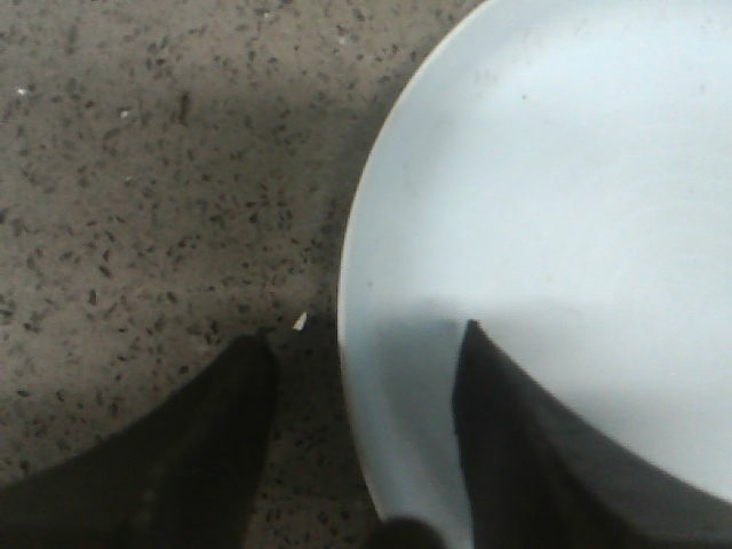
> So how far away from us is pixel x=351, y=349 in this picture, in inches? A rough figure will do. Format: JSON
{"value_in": 5}
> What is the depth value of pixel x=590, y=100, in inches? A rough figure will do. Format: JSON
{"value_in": 6}
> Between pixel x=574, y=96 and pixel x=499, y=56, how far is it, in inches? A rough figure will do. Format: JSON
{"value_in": 1}
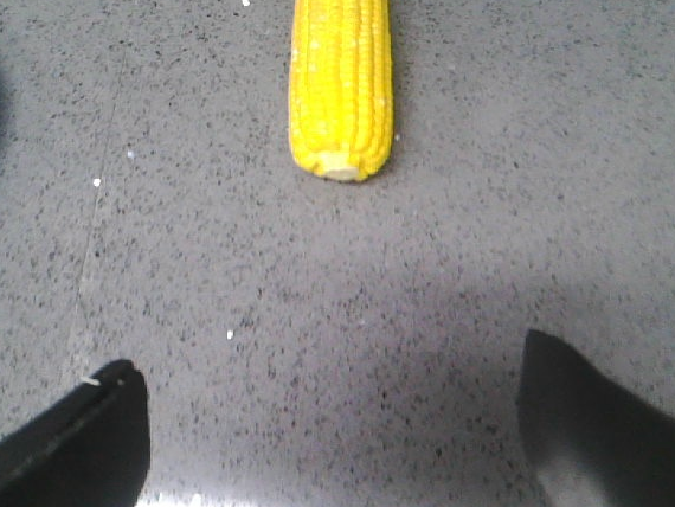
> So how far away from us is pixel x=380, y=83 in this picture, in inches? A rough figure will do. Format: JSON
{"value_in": 11}
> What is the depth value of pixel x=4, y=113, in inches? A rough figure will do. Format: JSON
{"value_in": 12}
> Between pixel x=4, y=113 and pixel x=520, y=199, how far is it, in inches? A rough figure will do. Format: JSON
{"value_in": 11}
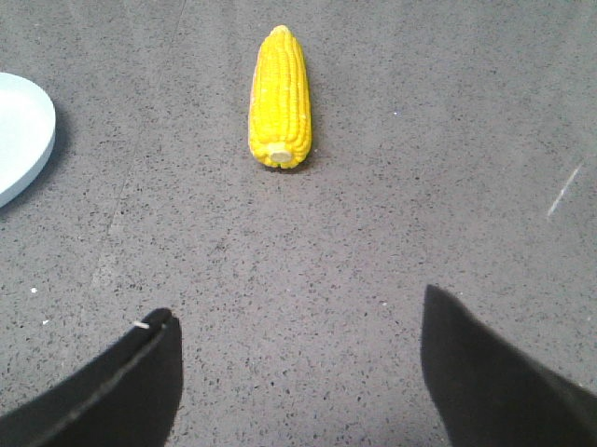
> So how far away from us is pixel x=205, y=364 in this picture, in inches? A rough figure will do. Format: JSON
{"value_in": 11}
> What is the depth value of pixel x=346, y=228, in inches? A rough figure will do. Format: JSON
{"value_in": 14}
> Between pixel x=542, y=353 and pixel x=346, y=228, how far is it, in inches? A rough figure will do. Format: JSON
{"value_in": 6}
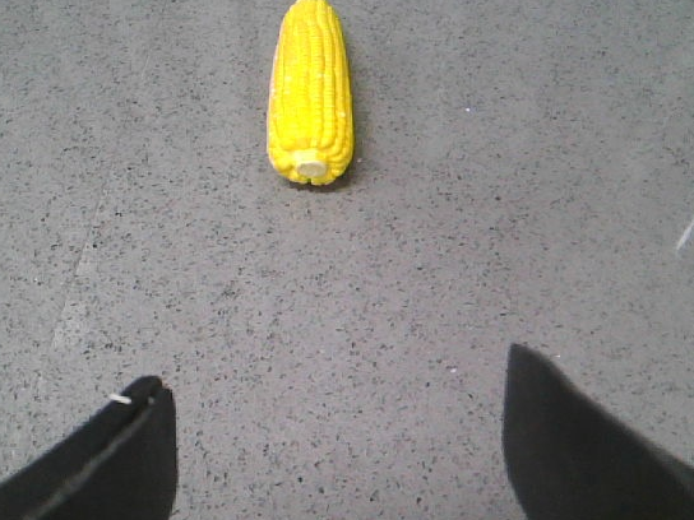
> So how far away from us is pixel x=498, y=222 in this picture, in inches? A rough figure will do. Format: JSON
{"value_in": 14}
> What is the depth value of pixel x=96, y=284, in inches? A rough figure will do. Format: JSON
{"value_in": 13}
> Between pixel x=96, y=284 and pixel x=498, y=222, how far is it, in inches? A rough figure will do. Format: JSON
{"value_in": 9}
